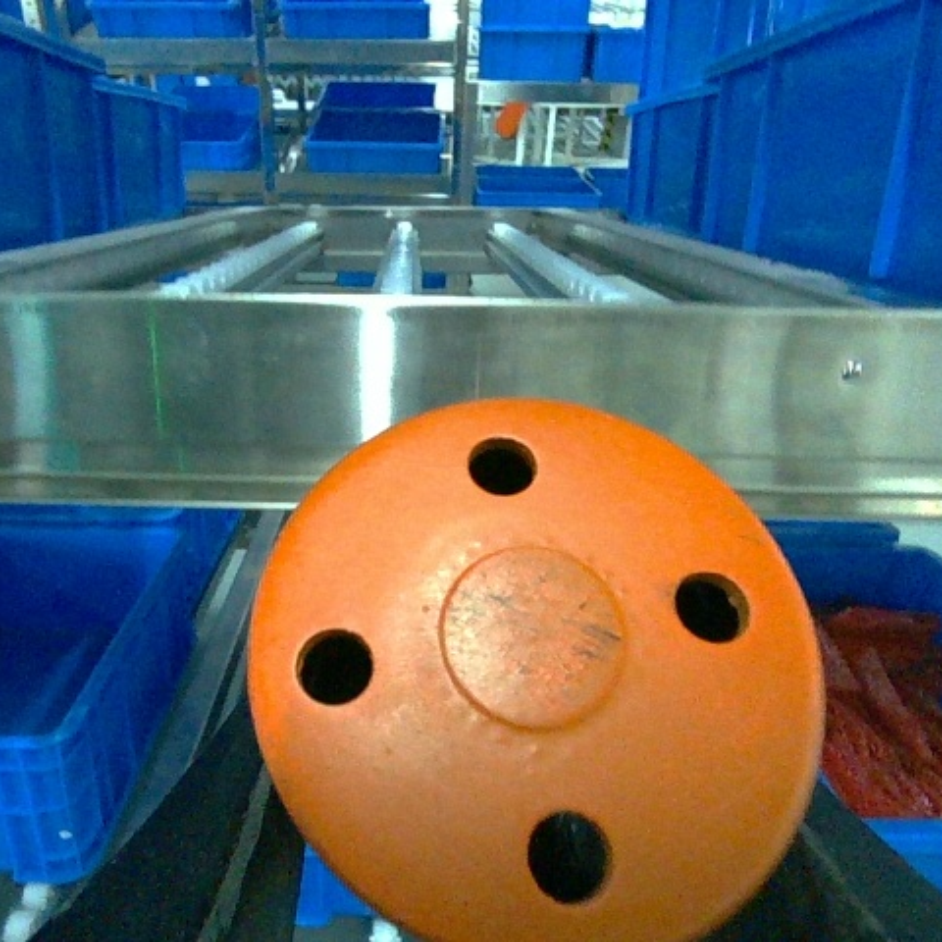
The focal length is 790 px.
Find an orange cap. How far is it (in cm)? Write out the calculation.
Position in the image: (532, 656)
Edge pixels: (250, 671), (819, 671)
Size in pixels = 819 − 250 = 569 px
Physical size ≈ 4.7 cm
Distance from the camera = focal length × physical size / size in pixels = 790 × 4.7 / 569 = 6.5 cm
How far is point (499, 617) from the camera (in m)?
0.065
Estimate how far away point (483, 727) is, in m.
0.064
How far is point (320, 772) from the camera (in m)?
0.065
